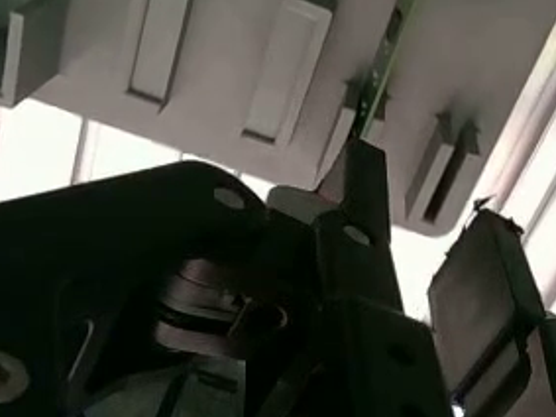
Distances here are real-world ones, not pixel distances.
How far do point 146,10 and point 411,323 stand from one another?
204 mm

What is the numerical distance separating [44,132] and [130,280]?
0.242 m

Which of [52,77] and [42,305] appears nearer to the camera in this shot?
[42,305]

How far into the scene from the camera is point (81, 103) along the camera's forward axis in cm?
30.5

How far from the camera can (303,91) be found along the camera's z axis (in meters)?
0.277

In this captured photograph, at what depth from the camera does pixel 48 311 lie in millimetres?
82

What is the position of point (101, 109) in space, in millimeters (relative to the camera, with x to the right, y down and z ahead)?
(-66, -37, 304)

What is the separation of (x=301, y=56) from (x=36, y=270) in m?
0.198

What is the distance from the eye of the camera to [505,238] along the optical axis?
145mm

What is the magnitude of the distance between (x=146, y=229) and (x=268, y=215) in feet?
0.079

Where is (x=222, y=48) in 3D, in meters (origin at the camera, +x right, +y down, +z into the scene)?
(-0.019, -0.057, 0.285)

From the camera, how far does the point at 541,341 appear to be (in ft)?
0.385

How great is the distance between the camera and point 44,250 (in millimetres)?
90

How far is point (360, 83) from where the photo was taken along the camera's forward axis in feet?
0.926

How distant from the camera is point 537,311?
0.416 ft

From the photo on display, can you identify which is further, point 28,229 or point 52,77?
point 52,77

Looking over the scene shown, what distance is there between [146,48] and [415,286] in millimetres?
146

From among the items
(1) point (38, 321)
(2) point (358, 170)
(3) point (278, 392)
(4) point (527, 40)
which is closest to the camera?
(1) point (38, 321)

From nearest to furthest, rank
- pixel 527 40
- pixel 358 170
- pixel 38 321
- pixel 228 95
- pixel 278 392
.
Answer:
pixel 38 321 → pixel 278 392 → pixel 358 170 → pixel 527 40 → pixel 228 95

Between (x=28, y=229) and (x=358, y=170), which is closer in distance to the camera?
(x=28, y=229)

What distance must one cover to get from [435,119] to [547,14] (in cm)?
5.3

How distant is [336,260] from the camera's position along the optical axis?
10.9 centimetres

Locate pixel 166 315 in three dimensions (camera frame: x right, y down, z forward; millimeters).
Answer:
(-15, 15, 109)
